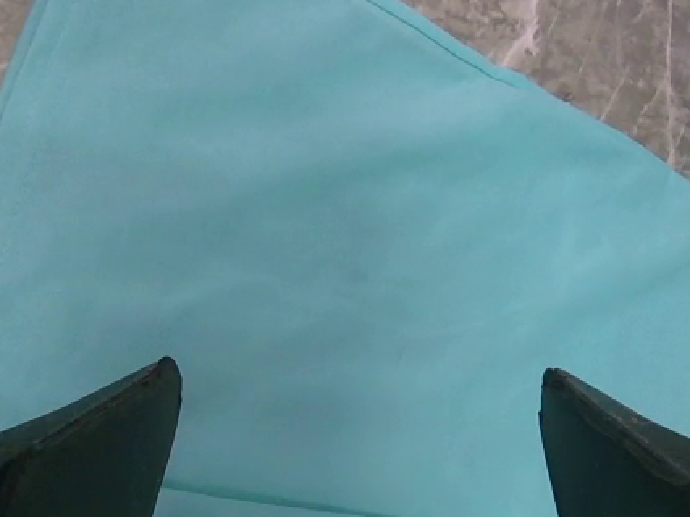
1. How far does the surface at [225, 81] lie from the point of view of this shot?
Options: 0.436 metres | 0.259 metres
0.259 metres
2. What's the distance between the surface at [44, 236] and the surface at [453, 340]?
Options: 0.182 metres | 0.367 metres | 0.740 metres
0.182 metres
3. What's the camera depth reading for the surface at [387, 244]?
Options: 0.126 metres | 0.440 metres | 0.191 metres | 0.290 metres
0.290 metres
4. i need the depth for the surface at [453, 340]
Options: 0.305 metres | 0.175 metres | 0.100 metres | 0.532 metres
0.305 metres
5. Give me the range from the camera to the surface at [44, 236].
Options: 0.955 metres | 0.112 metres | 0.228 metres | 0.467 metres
0.228 metres
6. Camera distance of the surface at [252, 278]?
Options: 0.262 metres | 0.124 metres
0.262 metres
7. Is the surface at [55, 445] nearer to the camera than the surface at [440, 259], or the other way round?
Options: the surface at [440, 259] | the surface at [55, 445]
the surface at [55, 445]
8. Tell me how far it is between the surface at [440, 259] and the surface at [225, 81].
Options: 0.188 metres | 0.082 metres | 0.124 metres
0.124 metres
